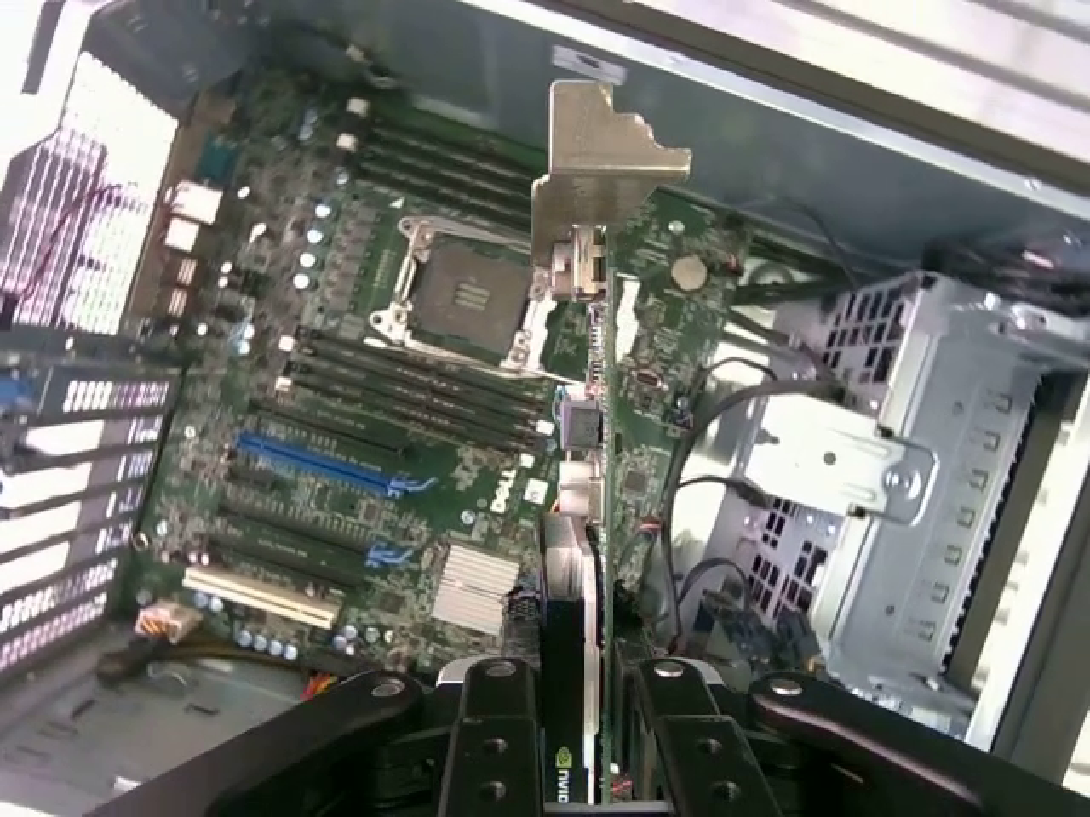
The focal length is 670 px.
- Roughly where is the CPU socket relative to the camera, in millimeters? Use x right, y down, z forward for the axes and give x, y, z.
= (-41, -62, 379)
